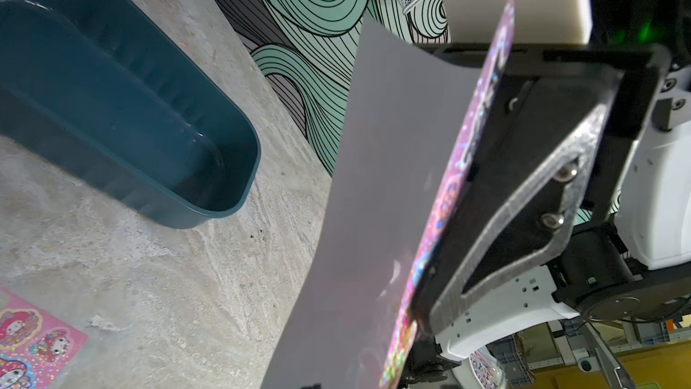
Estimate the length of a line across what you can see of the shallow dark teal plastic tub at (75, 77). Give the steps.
True size ≈ 16.8 cm
Edges: (60, 166), (146, 16)
Size in pixels = sqrt((146 - 60)^2 + (166 - 16)^2) = 173 px
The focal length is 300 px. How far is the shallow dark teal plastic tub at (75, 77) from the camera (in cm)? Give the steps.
Depth = focal length * true size / size in pixels = 300 * 16.8 / 173 = 29.1 cm
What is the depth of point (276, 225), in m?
0.46
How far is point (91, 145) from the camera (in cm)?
22.6
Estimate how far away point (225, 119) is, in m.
0.38
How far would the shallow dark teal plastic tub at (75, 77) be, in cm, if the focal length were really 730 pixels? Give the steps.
Depth = focal length * true size / size in pixels = 730 * 16.8 / 173 = 70.9 cm
